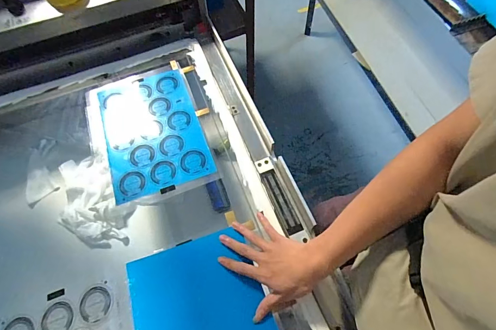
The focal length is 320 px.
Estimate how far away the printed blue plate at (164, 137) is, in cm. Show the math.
Edges: (129, 79), (161, 194)
Actual size ≈ 26.7 cm
Apparent size = √((161 - 129)² + (194 - 79)²) = 119 px
Distance from the camera = focal length · actual size / apparent size = 320 · 26.7 / 119 = 71.8 cm
